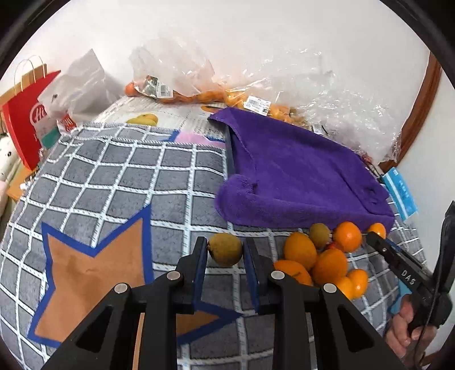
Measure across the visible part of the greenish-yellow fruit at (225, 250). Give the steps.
Real size ≈ 2.5 cm
Endpoints: (225, 232), (225, 267)
Apparent size = 267 − 232 = 35 px
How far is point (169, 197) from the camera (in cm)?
17.1
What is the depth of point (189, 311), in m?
0.063
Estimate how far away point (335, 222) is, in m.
0.182
